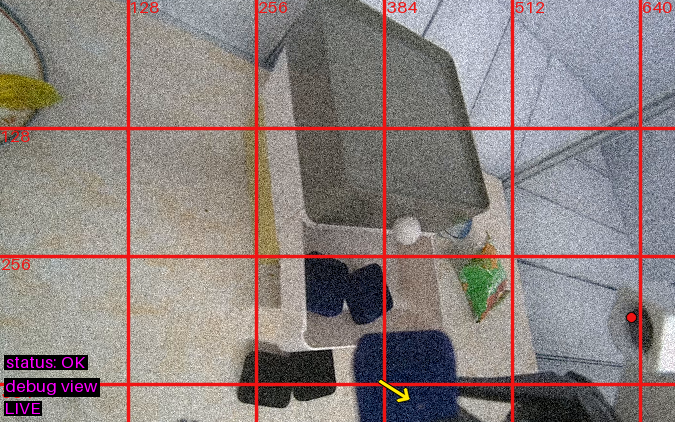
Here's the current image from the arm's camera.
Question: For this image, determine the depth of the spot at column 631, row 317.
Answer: 14.1 cm

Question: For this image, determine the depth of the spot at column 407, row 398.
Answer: 15.4 cm

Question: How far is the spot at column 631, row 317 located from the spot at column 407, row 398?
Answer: 10.7 cm

